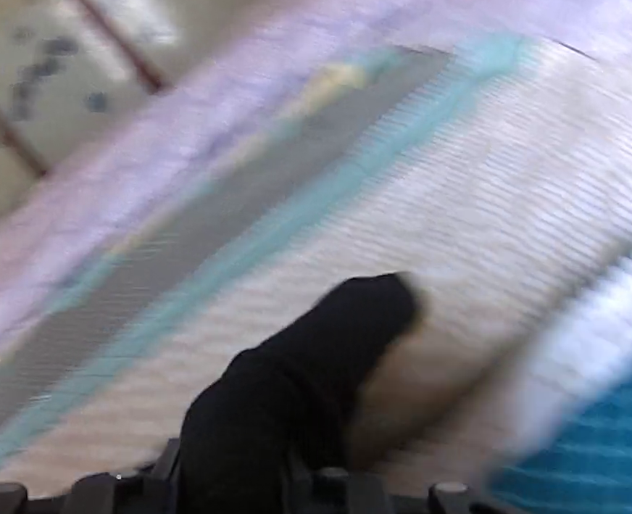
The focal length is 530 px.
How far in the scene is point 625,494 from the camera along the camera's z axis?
152 mm

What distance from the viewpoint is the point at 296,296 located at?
0.403 meters

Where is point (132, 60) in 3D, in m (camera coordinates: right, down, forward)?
(-0.718, -0.827, 2.033)

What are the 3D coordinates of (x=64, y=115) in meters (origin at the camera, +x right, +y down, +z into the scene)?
(-1.028, -0.623, 2.044)

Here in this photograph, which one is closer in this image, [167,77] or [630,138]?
[630,138]

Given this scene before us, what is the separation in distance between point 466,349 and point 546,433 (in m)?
0.069

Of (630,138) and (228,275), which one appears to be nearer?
(630,138)

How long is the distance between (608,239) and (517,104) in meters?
0.214

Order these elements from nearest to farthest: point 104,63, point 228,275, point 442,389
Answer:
1. point 442,389
2. point 228,275
3. point 104,63

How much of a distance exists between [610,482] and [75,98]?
2291 millimetres

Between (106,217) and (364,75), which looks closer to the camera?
(364,75)

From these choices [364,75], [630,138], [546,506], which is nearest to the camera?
[546,506]

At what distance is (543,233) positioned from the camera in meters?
0.285

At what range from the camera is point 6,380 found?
2.220 ft

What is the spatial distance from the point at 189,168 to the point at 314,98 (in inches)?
12.71

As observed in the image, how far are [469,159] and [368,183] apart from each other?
0.359 feet

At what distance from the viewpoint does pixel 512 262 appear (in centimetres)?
28.2

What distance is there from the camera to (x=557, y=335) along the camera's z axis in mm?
225

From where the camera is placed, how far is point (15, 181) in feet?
6.768

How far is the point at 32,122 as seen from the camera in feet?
6.613

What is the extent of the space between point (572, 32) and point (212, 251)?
452mm

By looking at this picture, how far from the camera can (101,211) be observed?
3.315ft

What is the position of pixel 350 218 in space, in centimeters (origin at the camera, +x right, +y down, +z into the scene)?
(2.9, -3.2, 45.3)
